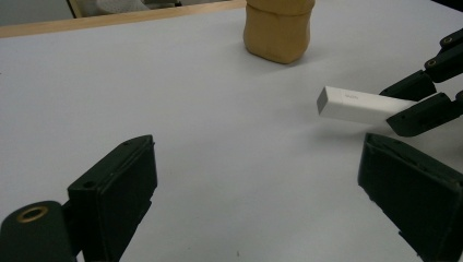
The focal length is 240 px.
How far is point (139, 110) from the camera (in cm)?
22.9
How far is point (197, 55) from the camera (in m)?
0.30
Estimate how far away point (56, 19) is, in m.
1.11
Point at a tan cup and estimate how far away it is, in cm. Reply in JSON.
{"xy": [279, 27], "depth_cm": 26.6}
